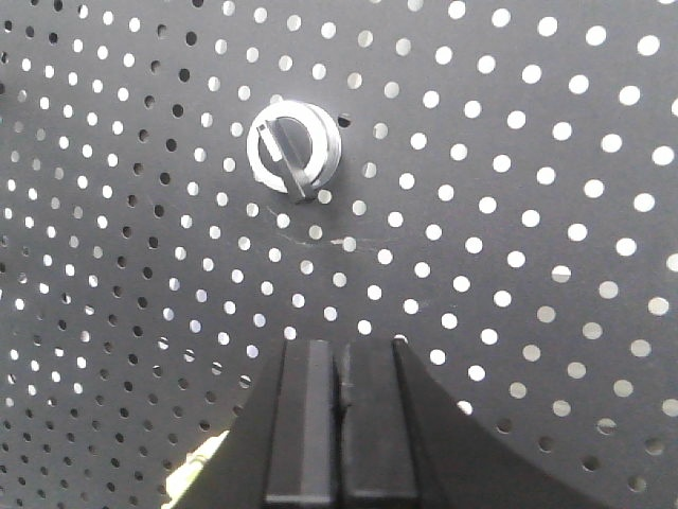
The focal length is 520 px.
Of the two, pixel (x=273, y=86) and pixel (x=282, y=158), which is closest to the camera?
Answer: Pixel (x=282, y=158)
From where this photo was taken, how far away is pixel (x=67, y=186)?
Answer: 281 millimeters
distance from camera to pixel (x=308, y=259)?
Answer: 236 millimeters
